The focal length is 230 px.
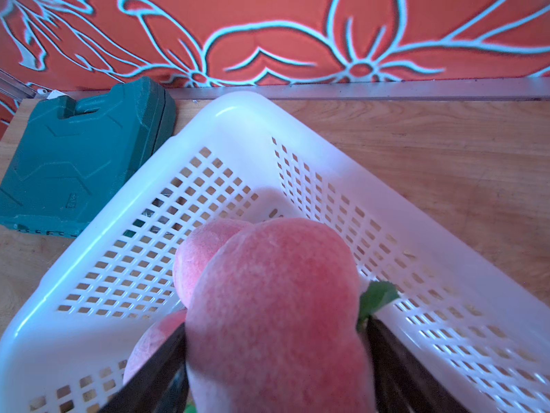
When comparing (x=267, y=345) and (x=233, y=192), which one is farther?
(x=233, y=192)

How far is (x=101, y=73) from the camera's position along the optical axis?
41.4 centimetres

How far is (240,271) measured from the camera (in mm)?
75

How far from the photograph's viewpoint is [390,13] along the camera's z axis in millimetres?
203

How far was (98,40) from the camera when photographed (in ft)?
1.119

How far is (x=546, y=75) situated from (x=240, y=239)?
318 mm

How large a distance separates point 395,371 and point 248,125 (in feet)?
0.498

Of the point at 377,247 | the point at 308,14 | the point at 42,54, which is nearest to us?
the point at 377,247

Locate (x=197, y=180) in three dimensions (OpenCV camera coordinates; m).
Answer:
(-0.067, -0.021, 0.202)

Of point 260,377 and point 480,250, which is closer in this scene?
point 260,377

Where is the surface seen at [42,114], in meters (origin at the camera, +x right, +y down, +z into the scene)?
(-0.356, -0.132, 0.362)

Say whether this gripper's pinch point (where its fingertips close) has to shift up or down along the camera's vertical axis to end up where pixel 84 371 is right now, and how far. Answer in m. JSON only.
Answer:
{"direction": "down", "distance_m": 0.075}

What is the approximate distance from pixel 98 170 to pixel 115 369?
19.9 centimetres

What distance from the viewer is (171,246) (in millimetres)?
212

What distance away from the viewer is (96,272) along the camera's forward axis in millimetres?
186

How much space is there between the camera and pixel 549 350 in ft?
0.267

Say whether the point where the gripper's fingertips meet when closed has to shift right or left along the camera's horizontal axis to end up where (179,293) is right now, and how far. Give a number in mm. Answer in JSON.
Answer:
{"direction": "left", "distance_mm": 73}

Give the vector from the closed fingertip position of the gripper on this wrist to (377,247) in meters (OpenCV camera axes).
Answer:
(0.058, -0.026, 0.040)

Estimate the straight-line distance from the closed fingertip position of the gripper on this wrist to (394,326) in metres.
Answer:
0.128

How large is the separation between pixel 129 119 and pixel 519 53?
410 mm

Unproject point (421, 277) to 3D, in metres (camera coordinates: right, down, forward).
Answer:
(0.076, 0.034, 0.118)

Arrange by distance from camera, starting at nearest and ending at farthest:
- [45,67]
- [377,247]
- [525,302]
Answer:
1. [525,302]
2. [377,247]
3. [45,67]

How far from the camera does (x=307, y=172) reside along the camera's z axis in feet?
0.500

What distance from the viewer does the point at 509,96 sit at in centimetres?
20.8

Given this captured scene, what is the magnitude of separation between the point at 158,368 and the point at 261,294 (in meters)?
0.039

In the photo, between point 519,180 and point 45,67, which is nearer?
point 519,180

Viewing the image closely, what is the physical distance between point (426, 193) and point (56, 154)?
0.448 meters
